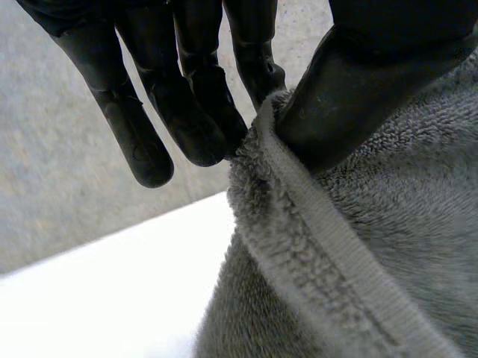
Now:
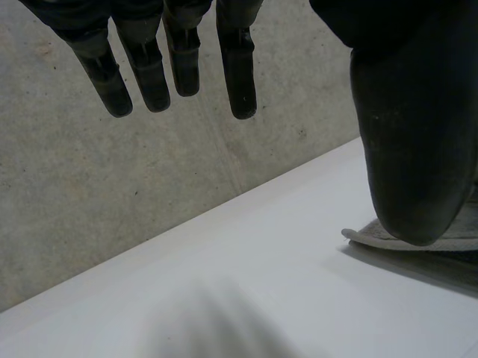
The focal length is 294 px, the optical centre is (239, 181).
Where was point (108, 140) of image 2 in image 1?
[54, 134]
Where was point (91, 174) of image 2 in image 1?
[31, 169]
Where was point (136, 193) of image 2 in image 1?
[81, 193]
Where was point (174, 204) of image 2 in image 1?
[122, 207]
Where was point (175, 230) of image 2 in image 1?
[120, 235]
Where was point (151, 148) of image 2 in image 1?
[103, 147]
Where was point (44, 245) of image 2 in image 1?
out of view
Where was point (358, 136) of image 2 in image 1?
hidden
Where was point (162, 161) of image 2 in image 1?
[114, 161]
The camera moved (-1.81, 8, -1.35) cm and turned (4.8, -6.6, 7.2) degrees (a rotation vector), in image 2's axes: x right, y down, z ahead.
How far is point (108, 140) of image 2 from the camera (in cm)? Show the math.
Same point in image 1: (54, 134)
Lens distortion: small
With the camera's turn undone = (54, 134) rotated by (-4.8, 6.6, -7.2) degrees = (97, 181)
Disparity in y = 181 - 140 = 41 px
Pixels from centre = 181 - 181 = 0 px
Depth = (focal length * move down - pixels from centre * move ahead) / disparity = (294 * 8 - 0 * (-1.35)) / 41 = (2352 - 0) / 41 = 2352 / 41 = 57.4 cm
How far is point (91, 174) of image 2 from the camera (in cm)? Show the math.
Same point in image 1: (31, 169)
Lens distortion: small
With the camera's turn undone = (31, 169) rotated by (-4.8, 6.6, -7.2) degrees = (79, 216)
Disparity in y = 216 - 174 = 42 px
Pixels from centre = 216 - 181 = 35 px
Depth = (focal length * move down - pixels from centre * move ahead) / disparity = (294 * 8 - 35 * (-1.35)) / 42 = (2352 - (-47.25)) / 42 = 2399.25 / 42 = 57.1 cm
